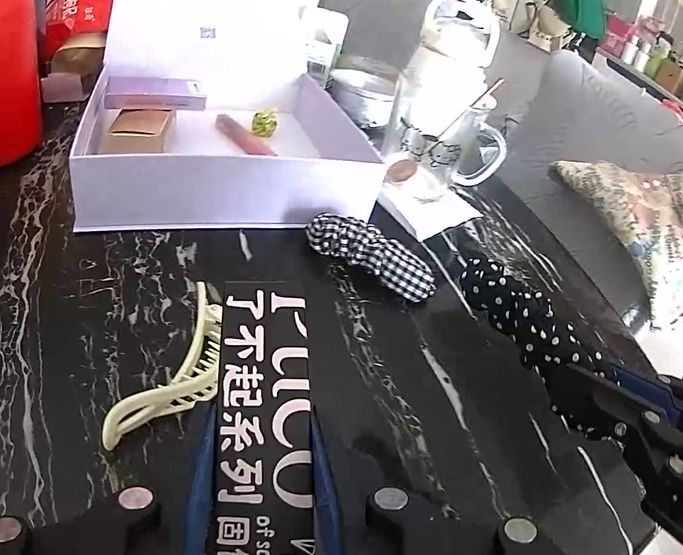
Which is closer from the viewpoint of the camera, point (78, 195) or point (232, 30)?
point (78, 195)

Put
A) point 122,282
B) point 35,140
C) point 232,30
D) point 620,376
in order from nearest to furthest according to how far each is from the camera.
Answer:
1. point 620,376
2. point 122,282
3. point 35,140
4. point 232,30

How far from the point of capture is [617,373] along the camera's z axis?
0.527 ft

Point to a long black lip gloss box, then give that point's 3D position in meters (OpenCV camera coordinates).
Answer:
[261, 390], at (-0.021, 0.030, 0.112)

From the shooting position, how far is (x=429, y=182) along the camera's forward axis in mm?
383

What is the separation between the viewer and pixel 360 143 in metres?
0.34

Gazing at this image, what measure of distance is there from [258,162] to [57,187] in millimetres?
169

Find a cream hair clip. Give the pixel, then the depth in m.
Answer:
(171, 392), 0.176 m

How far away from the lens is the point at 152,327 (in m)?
0.22

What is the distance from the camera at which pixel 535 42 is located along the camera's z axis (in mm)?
2075

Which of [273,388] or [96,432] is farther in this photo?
[96,432]

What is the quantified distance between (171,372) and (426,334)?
16.0 centimetres

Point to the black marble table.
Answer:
(13, 320)

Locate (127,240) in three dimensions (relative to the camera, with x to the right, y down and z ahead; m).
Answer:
(-0.141, -0.026, 0.263)

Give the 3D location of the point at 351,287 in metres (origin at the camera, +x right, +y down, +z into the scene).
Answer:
(0.006, 0.007, 0.291)

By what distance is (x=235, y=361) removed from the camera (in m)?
0.12

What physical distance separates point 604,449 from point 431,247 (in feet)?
0.69

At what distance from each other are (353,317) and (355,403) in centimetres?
6.2

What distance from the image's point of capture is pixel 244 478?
0.10 meters

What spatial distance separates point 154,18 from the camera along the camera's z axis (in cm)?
39.0

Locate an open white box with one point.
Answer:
(225,178)
